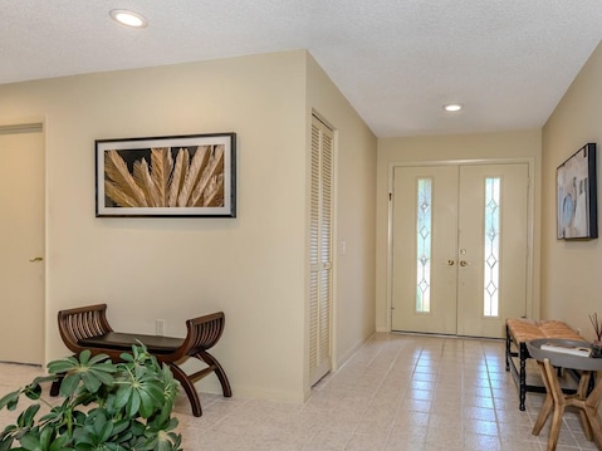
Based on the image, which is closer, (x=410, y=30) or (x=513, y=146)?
(x=410, y=30)

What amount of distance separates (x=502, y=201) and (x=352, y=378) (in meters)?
2.87

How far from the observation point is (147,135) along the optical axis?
344 cm

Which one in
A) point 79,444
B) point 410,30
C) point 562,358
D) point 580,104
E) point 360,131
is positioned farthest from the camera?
point 360,131

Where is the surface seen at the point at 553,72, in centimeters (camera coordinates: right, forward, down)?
(185, 343, -112)

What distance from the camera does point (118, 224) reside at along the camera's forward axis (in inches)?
138

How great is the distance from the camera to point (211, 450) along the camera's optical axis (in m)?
2.30

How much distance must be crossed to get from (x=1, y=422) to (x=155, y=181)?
179 cm

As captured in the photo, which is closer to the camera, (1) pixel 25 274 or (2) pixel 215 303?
(2) pixel 215 303

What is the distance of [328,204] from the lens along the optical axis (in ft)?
12.3

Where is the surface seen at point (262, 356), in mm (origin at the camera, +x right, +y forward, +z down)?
(-271, 3120, 906)

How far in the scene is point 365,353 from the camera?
4456mm

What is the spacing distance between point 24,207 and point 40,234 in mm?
285

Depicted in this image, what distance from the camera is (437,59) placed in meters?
3.23

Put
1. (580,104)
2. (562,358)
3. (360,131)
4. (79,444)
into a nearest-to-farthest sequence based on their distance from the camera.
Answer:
(79,444), (562,358), (580,104), (360,131)

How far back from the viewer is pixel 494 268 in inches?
206

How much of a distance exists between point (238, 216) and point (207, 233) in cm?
27

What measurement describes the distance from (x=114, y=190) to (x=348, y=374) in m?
2.36

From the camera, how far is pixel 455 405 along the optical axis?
9.92 feet

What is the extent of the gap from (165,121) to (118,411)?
2.52m

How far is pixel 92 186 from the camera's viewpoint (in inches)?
141

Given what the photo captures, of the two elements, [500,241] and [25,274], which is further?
[500,241]

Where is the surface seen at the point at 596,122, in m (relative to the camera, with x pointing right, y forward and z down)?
(1.87, 2.95, -0.65)
